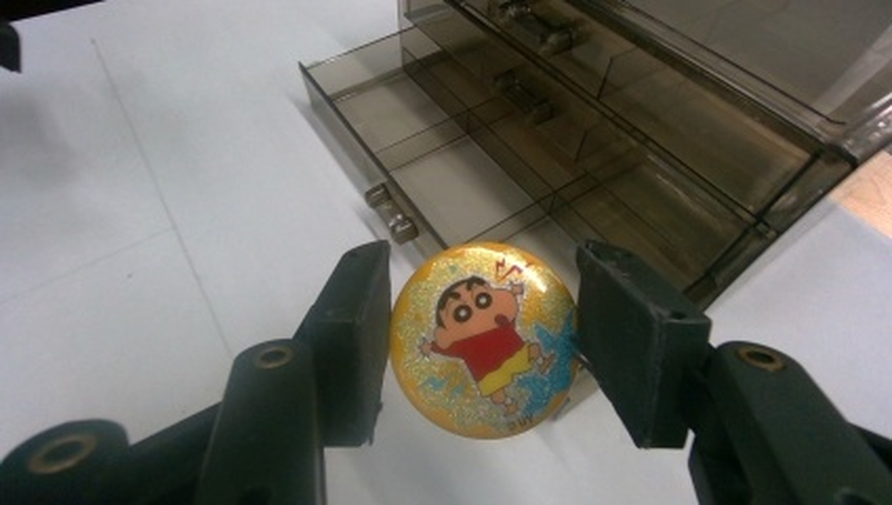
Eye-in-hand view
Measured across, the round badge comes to 34mm.
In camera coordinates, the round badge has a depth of 87mm.
